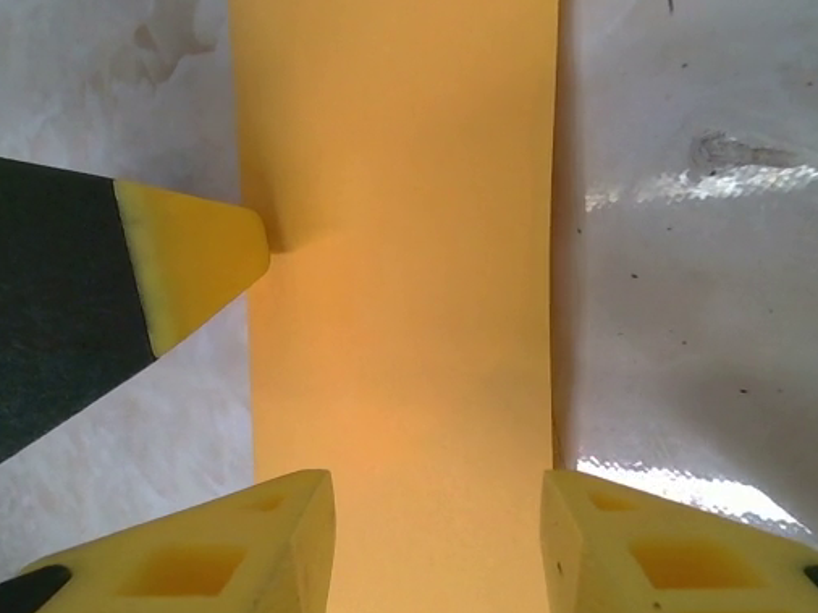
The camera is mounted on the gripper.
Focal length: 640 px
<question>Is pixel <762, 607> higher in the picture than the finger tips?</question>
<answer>No.</answer>
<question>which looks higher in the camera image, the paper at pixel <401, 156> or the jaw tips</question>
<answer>In the camera image, the paper at pixel <401, 156> appears higher than the jaw tips.</answer>
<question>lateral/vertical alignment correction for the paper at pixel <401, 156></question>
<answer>About 0.8 centimetres to the left and 3.3 centimetres up.</answer>
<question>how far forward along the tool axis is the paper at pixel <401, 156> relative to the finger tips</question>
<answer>Around 6.3 centimetres forward.</answer>
